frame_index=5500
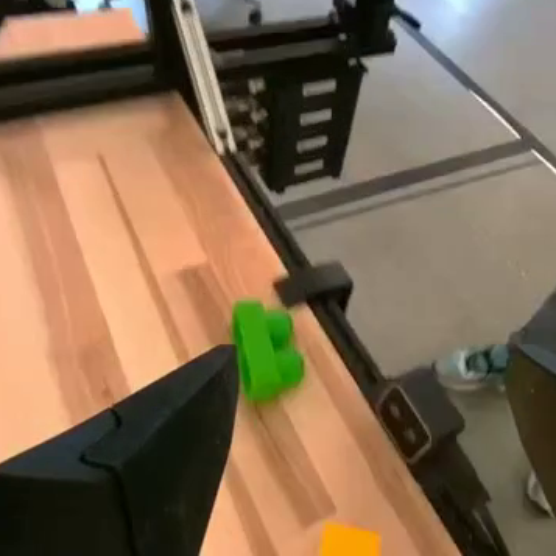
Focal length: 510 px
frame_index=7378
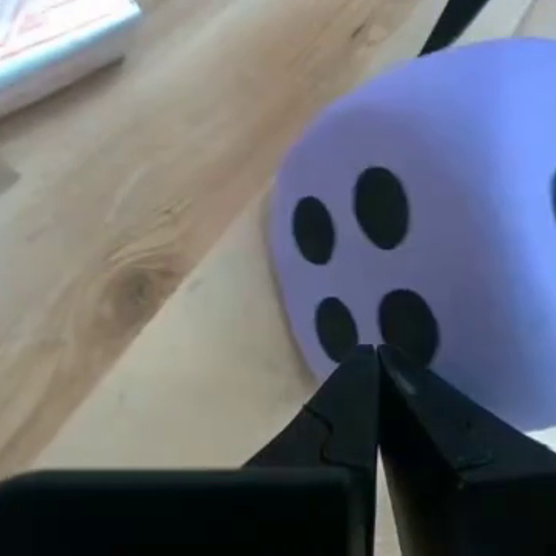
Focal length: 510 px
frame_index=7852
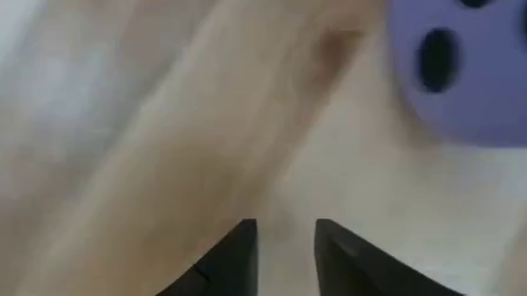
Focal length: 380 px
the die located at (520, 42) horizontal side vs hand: right
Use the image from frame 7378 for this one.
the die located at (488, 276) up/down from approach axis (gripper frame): up 2.5 centimetres
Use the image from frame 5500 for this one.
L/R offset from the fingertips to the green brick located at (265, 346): left 5.6 centimetres
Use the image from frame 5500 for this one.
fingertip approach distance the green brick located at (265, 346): 20.1 centimetres
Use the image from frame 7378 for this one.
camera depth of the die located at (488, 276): 9.1 centimetres
